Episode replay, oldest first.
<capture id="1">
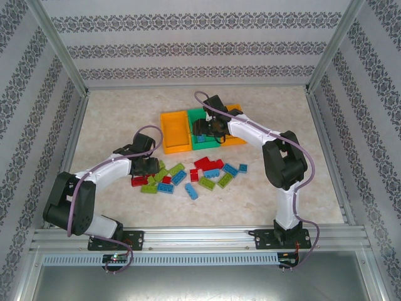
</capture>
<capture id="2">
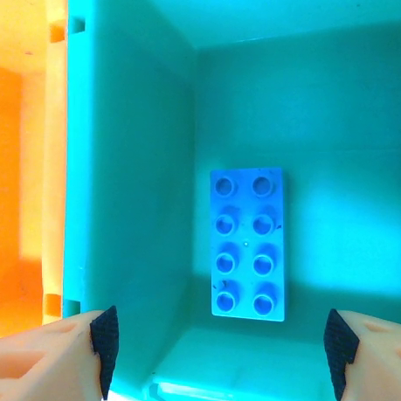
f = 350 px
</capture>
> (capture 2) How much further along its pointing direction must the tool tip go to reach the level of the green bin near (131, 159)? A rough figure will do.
approximately 51 millimeters
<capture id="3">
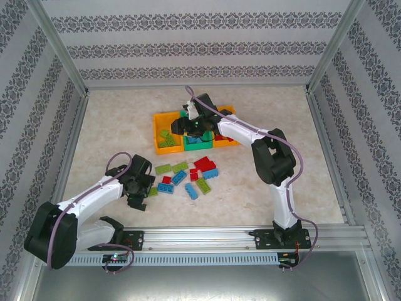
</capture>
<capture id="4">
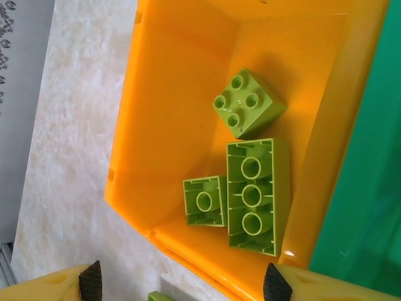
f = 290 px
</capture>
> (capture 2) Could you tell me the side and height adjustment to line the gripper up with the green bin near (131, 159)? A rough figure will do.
left 32 millimeters, then up 30 millimeters
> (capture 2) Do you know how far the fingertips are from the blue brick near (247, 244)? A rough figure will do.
approximately 53 millimeters
